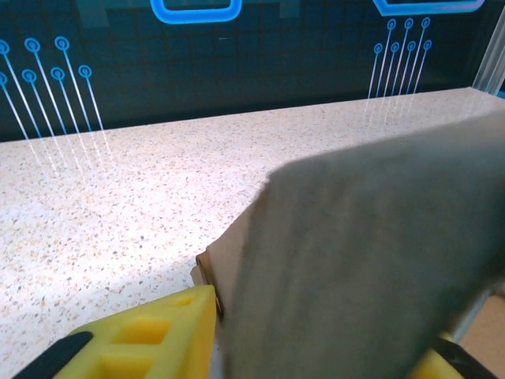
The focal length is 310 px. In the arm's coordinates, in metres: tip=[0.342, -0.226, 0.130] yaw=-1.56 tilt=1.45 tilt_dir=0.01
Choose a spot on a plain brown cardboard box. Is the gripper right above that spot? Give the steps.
Plain brown cardboard box: at (486, 349)
Going straight down, the gripper lands: below the image
Error right in the image ≈ 0.151 m
Error up in the image ≈ 0.050 m
Image right, in the arm's axes = (cos(yaw), sin(yaw)) = (cos(-1.56), sin(-1.56)) = (0.011, -1.000)
Image up, in the arm's axes = (-sin(yaw), cos(yaw)) = (1.000, 0.011)
Move = error right × image right + error up × image up = 0.151 × (0.011, -1.000) + 0.050 × (1.000, 0.011) = (0.052, -0.150) m
New position = tip + move = (0.342, -0.226) + (0.052, -0.150) = (0.394, -0.376) m
Distance to move = √(0.052² + (-0.150)²) = 0.159 m
Lined up (within 0.02 m)? 0.159 ≥ 0.02, so no
